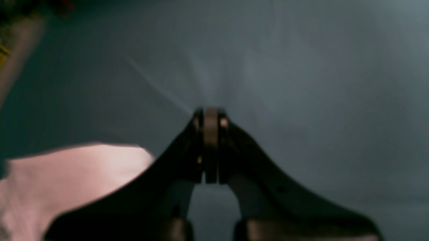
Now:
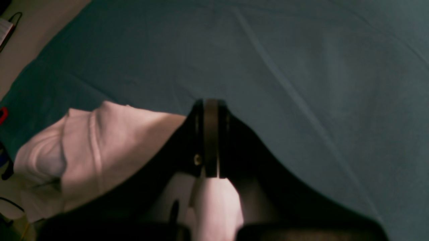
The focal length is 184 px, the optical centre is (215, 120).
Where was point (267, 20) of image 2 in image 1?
[149, 41]
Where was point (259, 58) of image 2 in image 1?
[150, 73]
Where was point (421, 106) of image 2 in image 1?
[261, 66]
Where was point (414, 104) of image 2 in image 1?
[257, 66]
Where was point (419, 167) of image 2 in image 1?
[269, 107]
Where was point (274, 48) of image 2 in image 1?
[159, 60]
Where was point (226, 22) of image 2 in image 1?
[118, 54]
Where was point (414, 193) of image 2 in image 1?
[270, 126]
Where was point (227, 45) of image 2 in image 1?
[124, 71]
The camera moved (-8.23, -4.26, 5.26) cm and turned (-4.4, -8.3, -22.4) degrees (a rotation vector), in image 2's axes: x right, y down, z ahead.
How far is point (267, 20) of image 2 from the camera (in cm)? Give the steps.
In image 1: (149, 41)
Lens distortion: small
With the camera's turn undone = (149, 41) rotated by (4.4, 8.3, 22.4) degrees = (213, 12)
Disparity in x = 213 - 267 = -54 px
Pixels from centre = 213 - 215 = -2 px
Depth = (focal length × move right - pixels from centre × move ahead) / disparity = (184 × (-8.23) - (-2) × 5.26) / (-54) = (-1514.32 - (-10.52)) / (-54) = -1503.8 / (-54) = 27.8 cm
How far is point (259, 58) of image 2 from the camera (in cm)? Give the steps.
In image 1: (150, 73)
Lens distortion: small
With the camera's turn undone = (150, 73) rotated by (4.4, 8.3, 22.4) degrees = (202, 43)
Disparity in x = 202 - 259 = -57 px
Pixels from centre = 202 - 215 = -13 px
Depth = (focal length × move right - pixels from centre × move ahead) / disparity = (184 × (-8.23) - (-13) × 5.26) / (-57) = (-1514.32 - (-68.38)) / (-57) = -1445.94 / (-57) = 25.4 cm
